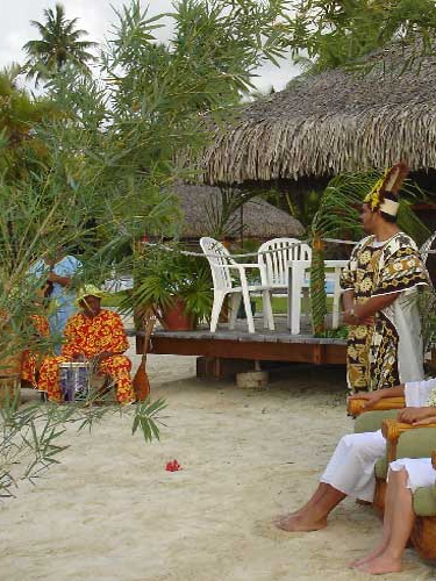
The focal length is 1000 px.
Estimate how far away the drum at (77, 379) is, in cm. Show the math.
Edge pixels: (75, 361), (75, 401)
Actual size: about 32.1 cm
Apparent size = 401 - 361 = 40 px
Distance = focal length * actual size / apparent size = 1000 * 32.1 / 40 = 802.5 cm
